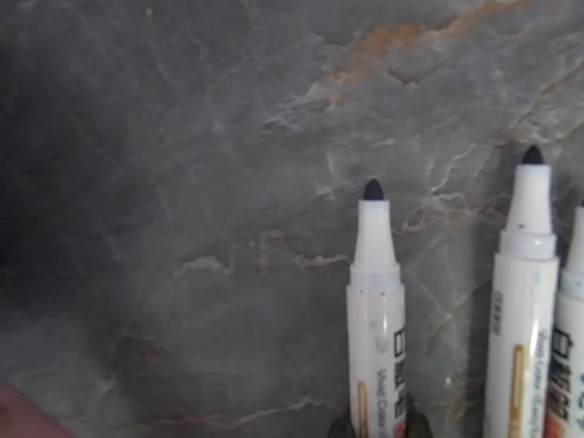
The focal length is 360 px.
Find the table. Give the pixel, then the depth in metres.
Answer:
(184, 87), 0.095 metres

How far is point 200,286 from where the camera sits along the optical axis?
0.100 m

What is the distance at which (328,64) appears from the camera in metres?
0.086

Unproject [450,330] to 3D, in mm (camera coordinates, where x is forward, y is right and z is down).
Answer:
(86, 41, 27)

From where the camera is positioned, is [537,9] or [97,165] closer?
[537,9]

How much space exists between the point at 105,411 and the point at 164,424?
0.054ft

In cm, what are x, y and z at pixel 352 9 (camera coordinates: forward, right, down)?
(8.3, 1.4, -4.5)

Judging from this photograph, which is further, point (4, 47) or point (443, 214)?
point (4, 47)

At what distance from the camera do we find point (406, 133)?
0.083m

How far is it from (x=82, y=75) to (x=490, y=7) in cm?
9.7

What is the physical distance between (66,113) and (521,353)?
0.120 meters

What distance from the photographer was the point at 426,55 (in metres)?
0.081

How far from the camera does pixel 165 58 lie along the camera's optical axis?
0.312 ft

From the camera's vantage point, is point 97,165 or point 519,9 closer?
point 519,9

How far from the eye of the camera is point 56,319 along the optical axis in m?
0.110

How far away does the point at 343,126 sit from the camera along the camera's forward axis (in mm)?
87

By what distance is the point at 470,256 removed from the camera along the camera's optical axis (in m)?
0.083
